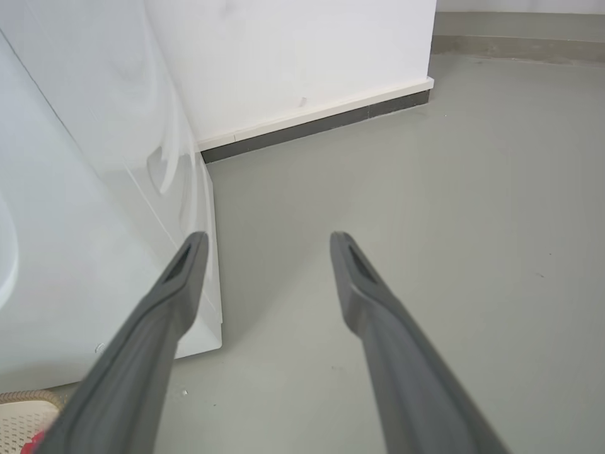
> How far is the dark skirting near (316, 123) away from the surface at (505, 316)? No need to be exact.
26 inches
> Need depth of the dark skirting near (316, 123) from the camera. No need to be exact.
36 inches
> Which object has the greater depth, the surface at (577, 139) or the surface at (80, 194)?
The surface at (577, 139)
